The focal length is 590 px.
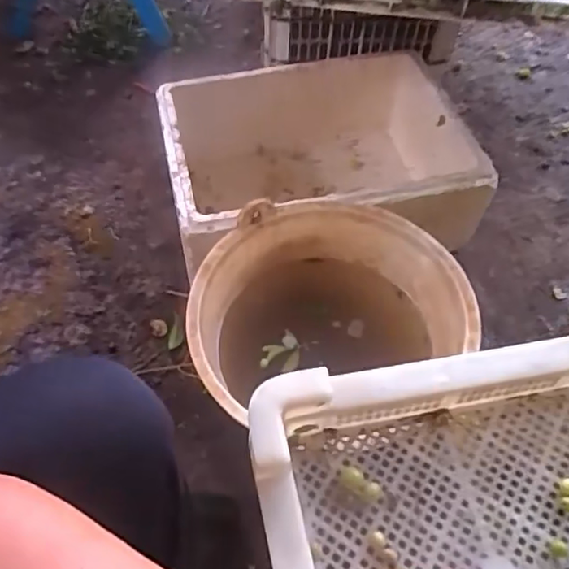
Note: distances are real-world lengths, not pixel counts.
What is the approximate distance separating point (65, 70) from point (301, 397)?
3.833 ft

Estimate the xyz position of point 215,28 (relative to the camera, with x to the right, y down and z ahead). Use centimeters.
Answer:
(-16.9, -61.8, 136.2)

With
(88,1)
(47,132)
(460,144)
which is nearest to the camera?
(460,144)

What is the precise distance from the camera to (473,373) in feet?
1.465

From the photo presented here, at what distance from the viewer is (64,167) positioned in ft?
3.579

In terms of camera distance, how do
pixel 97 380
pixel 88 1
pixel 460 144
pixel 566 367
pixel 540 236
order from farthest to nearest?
pixel 88 1 > pixel 540 236 > pixel 460 144 > pixel 566 367 > pixel 97 380

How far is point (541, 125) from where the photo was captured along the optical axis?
1.148 meters

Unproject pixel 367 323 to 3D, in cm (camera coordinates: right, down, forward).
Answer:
(10.3, 4.8, 75.9)

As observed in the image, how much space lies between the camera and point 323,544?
0.418 m

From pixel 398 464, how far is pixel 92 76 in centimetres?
112.0

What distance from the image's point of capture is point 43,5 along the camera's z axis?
1477 millimetres

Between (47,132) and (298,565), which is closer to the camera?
(298,565)

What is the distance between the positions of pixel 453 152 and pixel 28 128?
2.816ft

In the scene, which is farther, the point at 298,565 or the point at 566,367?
the point at 566,367

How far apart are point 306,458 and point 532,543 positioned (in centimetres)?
16.2

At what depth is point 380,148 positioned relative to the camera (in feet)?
3.582

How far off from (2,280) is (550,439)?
806 mm

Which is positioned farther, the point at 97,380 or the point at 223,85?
the point at 223,85

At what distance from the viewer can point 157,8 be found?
4.577 feet

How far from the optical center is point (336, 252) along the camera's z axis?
786 mm

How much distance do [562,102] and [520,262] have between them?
424mm

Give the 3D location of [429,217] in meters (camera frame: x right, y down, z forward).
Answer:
(0.203, -0.098, 0.850)

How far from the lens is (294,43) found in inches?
42.44
